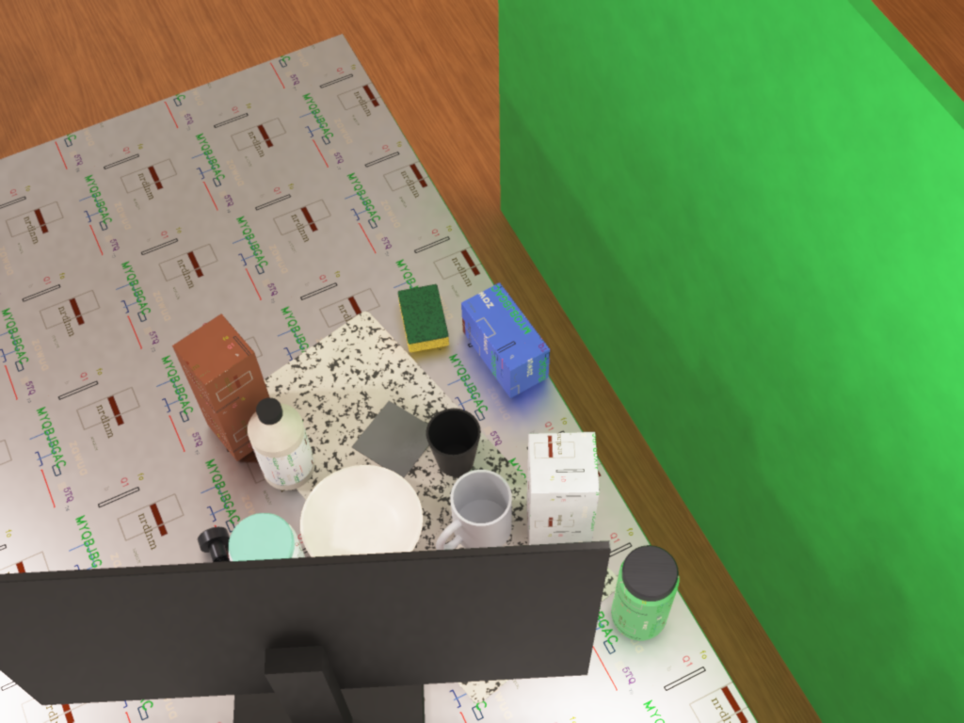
The distance between the lens and the bolt at (215, 543) is 1.5m.
The tile at (393, 440) sits deeper in the scene than point (963, 174), by 0.5m.
Between point (497, 267) and point (371, 697), the more distant from the lens is point (497, 267).
The distance between the lens and the bottle at (281, 444) is 1.5m.
Point (794, 618) sits 2.0m from the camera.
Checking point (702, 607) against point (427, 343), the one with less depth is point (427, 343).
